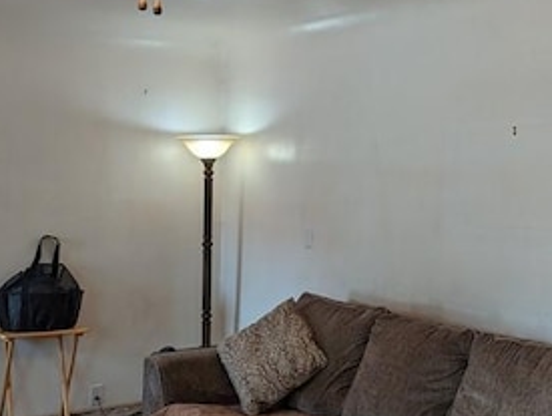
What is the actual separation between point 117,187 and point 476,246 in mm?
2436

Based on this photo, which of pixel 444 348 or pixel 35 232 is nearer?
pixel 444 348

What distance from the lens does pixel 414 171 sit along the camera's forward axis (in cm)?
420

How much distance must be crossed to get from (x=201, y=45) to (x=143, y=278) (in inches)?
58.8

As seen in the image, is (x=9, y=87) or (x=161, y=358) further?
(x=9, y=87)

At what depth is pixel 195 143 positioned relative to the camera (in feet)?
17.0

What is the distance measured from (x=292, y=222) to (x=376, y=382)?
1.68m

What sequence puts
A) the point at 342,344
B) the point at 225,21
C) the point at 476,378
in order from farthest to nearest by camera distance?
the point at 225,21, the point at 342,344, the point at 476,378

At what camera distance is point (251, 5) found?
439cm

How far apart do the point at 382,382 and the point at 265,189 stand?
202cm

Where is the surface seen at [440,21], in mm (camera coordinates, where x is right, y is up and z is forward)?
(766, 868, 4033)

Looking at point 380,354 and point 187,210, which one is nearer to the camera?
point 380,354

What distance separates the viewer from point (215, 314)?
575 cm

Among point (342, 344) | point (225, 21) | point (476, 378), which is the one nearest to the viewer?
point (476, 378)

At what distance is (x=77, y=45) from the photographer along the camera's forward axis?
206 inches

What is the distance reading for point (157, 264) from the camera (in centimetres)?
557

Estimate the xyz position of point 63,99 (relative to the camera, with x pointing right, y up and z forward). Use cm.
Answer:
(-123, 63, 522)

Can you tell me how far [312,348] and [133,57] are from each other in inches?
93.4

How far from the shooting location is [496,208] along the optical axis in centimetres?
373

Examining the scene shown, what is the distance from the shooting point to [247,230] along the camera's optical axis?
18.1 ft

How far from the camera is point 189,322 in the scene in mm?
5701

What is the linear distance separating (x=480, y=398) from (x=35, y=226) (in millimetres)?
2960

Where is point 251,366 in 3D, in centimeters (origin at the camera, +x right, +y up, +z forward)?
(-10, -69, 394)
